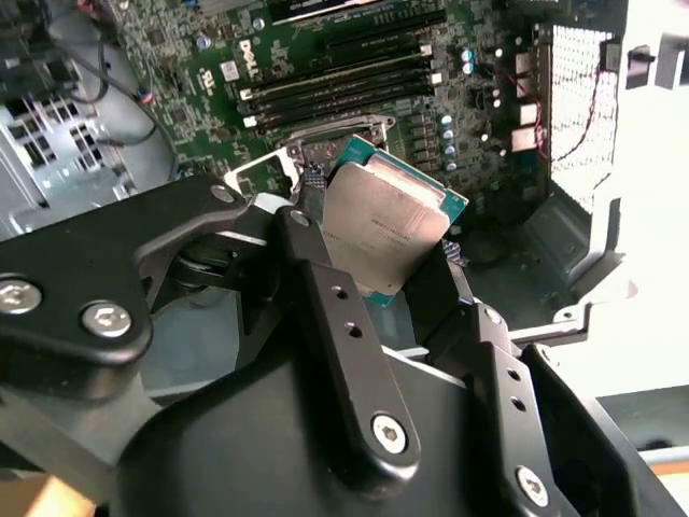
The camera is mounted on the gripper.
In camera coordinates, point (546, 46) has a depth of 29 cm.
Point (367, 155) has a depth from the camera of 14 cm.
In camera coordinates, point (532, 334) has a depth of 28 cm.
Point (262, 176) and point (546, 46) are 24 cm apart.
The distance between the lens and point (659, 183) is 40 cm.
